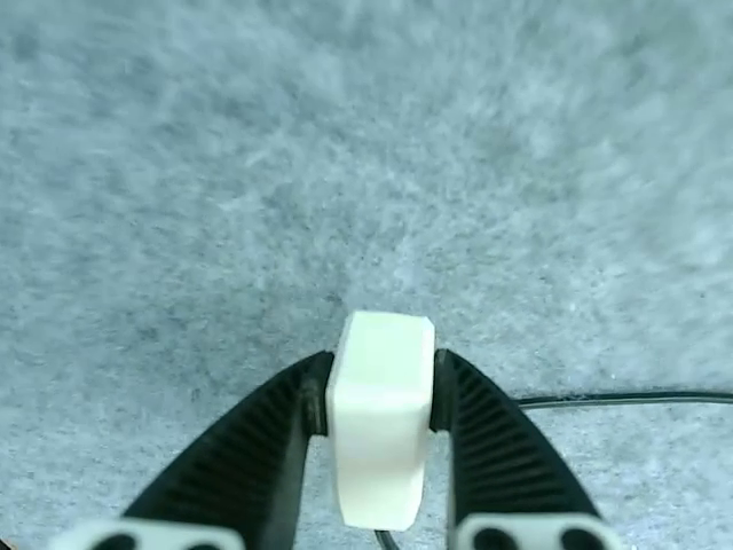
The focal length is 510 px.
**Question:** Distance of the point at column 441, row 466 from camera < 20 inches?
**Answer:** Yes

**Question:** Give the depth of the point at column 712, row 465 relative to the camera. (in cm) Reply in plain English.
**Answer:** The point at column 712, row 465 is at a depth of 19.4 centimetres.

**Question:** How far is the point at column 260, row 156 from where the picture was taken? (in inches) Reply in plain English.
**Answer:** In camera coordinates, the point at column 260, row 156 has a depth of 5.0 inches.

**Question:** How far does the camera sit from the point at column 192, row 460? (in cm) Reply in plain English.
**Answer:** Seen from the camera, the point at column 192, row 460 lies at a depth of 8.8 centimetres.

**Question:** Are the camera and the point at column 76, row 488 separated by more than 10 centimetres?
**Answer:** Yes

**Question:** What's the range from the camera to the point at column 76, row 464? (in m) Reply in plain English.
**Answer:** The point at column 76, row 464 is at a depth of 0.209 metres.

